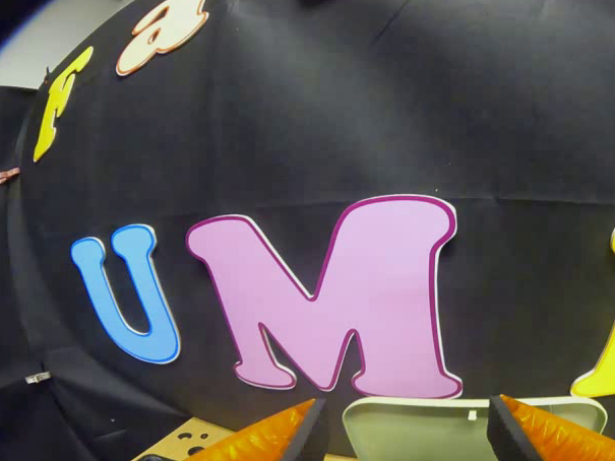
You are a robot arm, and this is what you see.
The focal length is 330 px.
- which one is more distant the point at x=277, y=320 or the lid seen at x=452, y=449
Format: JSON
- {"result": "point at x=277, y=320"}
